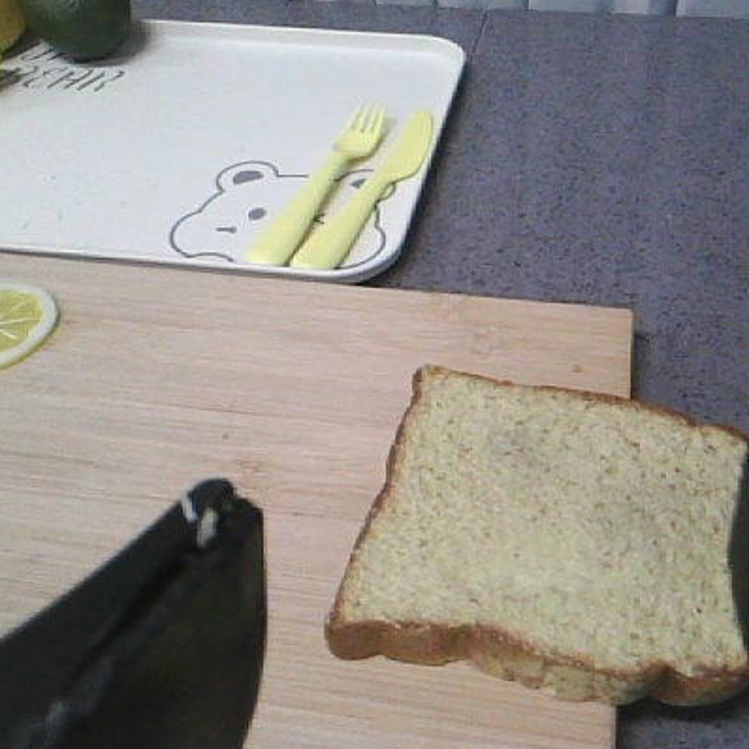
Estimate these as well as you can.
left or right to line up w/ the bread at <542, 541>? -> right
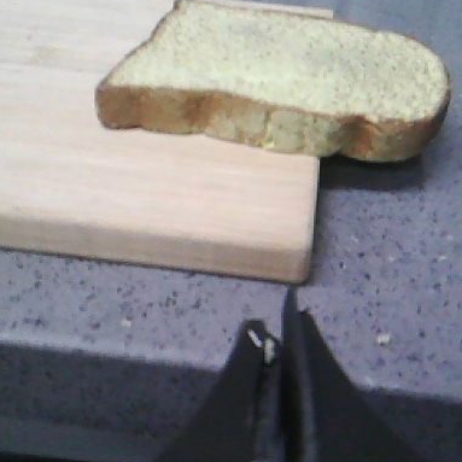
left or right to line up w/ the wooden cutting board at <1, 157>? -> left
